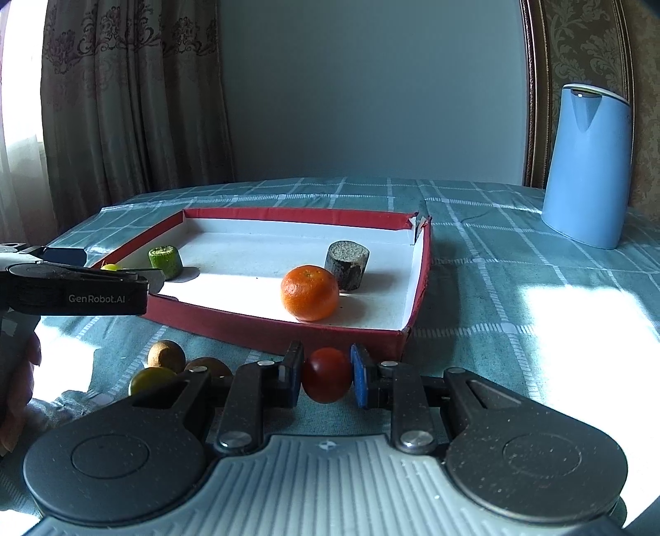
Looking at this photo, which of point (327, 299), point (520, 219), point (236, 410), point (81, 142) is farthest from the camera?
point (81, 142)

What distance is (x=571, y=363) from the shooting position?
0.515ft

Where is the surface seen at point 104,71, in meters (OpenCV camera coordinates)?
(-0.703, -0.648, 0.620)

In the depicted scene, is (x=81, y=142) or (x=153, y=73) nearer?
(x=81, y=142)

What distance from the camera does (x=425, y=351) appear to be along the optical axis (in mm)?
194

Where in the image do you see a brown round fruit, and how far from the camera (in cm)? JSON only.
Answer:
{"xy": [166, 357], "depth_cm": 15.5}

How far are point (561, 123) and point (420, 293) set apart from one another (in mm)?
400

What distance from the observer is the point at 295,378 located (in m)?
0.101

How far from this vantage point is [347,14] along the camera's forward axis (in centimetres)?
82.9

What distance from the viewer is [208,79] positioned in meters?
1.111

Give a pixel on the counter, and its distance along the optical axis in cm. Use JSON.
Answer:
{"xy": [516, 285], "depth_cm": 24.6}

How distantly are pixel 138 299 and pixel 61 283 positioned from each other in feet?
0.157

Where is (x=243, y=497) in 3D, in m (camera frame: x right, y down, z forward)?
(-0.014, 0.038, 0.041)

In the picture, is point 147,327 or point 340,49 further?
point 340,49

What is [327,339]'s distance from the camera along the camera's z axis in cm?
17.3

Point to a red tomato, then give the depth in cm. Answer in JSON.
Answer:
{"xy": [327, 374], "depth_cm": 11.7}

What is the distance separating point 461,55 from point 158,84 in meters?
1.061

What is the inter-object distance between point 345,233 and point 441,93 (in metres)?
0.854

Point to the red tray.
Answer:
[289,336]

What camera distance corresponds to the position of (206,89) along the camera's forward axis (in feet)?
3.672

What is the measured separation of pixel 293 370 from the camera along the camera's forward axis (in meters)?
0.102
